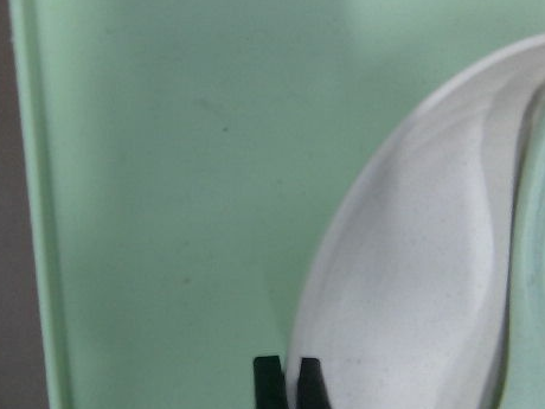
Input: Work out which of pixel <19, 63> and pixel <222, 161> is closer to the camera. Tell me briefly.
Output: Pixel <19, 63> is in front.
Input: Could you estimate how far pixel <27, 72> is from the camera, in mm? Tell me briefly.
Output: Roughly 192 mm.
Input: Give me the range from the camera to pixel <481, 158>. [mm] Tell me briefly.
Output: 188 mm or so.
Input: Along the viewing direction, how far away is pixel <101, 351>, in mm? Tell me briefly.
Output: The depth is 212 mm.
